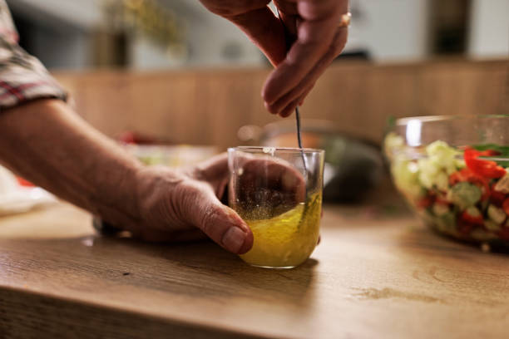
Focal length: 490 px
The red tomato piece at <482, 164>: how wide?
2.5 centimeters
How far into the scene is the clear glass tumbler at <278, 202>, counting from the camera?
37.3 centimeters
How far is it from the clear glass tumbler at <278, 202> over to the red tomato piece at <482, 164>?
19.4 centimeters
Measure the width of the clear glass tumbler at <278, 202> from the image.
6.9 centimeters
